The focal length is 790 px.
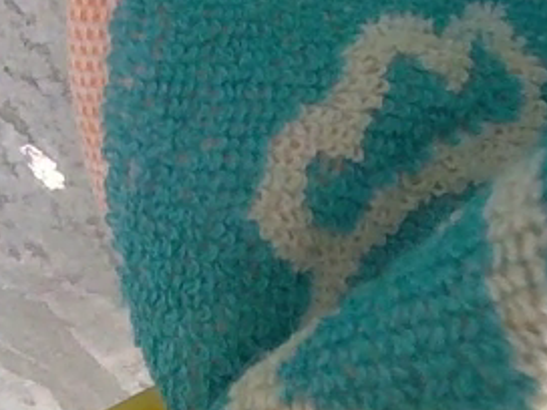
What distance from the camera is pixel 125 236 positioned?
0.079 metres

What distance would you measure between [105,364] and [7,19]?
51mm

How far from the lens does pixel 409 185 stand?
81mm

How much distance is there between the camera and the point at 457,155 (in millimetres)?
82

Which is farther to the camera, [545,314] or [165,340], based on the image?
[165,340]

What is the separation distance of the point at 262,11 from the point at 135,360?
57 mm

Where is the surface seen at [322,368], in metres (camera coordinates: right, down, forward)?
(0.004, 0.013, 0.066)

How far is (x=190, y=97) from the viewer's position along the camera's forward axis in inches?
3.10

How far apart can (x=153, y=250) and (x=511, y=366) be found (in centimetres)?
3.5

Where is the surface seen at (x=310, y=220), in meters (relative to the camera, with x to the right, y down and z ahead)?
(0.003, 0.001, 0.078)

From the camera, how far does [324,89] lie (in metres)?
0.080

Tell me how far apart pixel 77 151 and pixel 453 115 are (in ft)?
0.161

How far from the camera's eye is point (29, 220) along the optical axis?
0.107 m

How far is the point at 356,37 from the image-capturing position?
0.268 feet

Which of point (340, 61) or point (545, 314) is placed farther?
point (340, 61)

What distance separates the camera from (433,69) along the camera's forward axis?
0.082 metres

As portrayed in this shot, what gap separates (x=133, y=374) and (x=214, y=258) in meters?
0.045

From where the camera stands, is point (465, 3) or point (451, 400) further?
point (465, 3)

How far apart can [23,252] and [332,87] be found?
0.176 ft

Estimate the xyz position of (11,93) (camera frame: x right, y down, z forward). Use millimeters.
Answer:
(-35, -15, 101)

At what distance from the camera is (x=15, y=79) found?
0.100m
